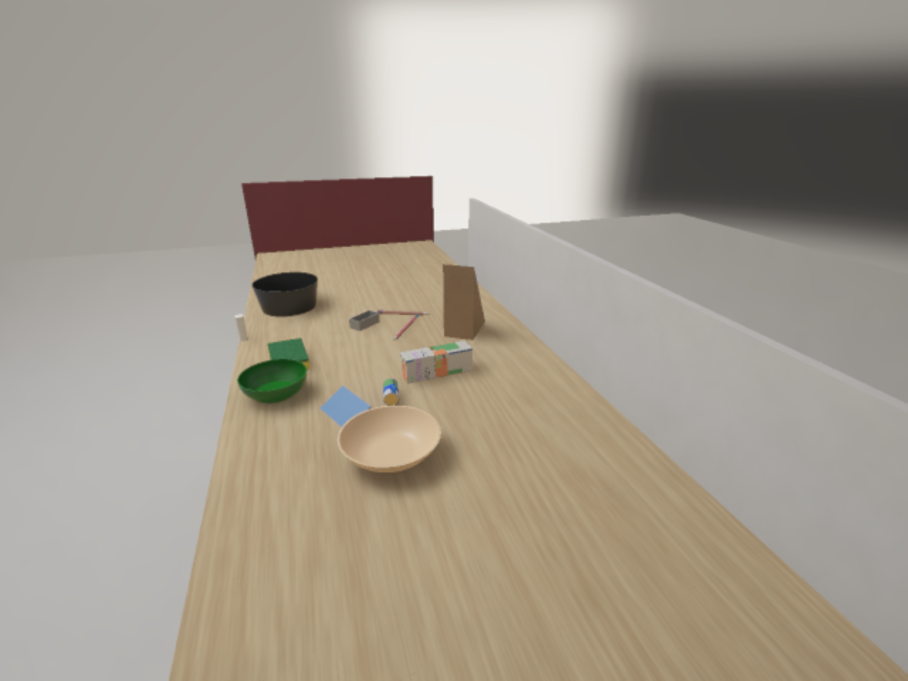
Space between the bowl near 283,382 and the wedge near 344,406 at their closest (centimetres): 5 cm
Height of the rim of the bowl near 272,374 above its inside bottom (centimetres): 4 cm
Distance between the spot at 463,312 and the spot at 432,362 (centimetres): 19 cm
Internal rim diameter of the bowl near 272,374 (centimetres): 11 cm
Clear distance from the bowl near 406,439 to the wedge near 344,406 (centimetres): 3 cm
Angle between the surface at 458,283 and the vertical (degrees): 0°
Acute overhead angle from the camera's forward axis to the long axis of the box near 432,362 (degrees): 67°
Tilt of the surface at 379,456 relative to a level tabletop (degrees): 0°
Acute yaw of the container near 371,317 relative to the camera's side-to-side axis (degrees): 55°
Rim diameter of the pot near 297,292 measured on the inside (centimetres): 15 cm
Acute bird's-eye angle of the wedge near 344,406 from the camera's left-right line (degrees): 48°
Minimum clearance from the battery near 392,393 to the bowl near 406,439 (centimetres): 6 cm
